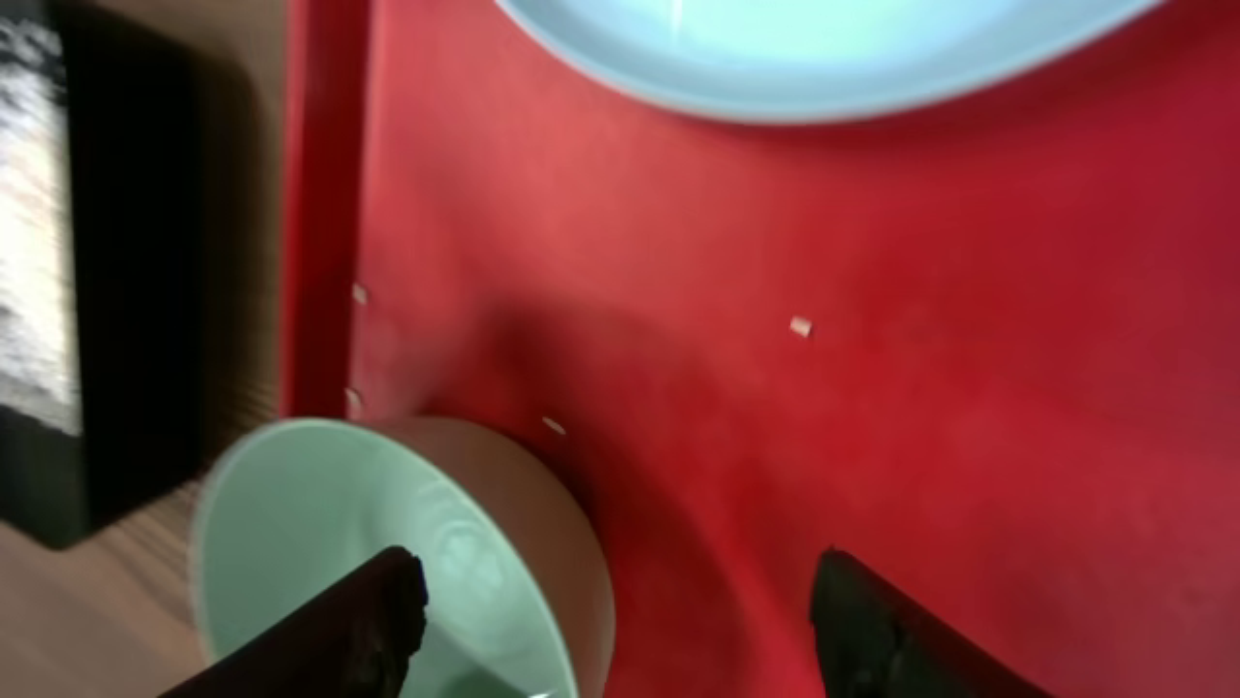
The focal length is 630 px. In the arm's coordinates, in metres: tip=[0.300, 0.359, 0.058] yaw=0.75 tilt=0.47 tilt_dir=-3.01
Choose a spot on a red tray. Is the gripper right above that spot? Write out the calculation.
Red tray: pixel (588, 241)
Where the gripper would land: (714, 451)
Offset right in the picture ~ -0.035 m
Offset up in the picture ~ 0.050 m
Picture right, in the arm's axes = (cos(yaw), sin(yaw)) = (cos(0.75), sin(0.75)) = (0.732, 0.682)
Picture up, in the arm's axes = (-sin(yaw), cos(yaw)) = (-0.682, 0.732)
Move = offset right * picture right + offset up * picture up = -0.035 * (0.732, 0.682) + 0.050 * (-0.682, 0.732) = (-0.060, 0.013) m
Target = tip + move = (0.300, 0.359) + (-0.060, 0.013) = (0.240, 0.372) m
Length of the move = sqrt((-0.060)**2 + 0.013**2) = 0.061 m
Lined up (within 0.02 m)? 0.061 >= 0.02, so no
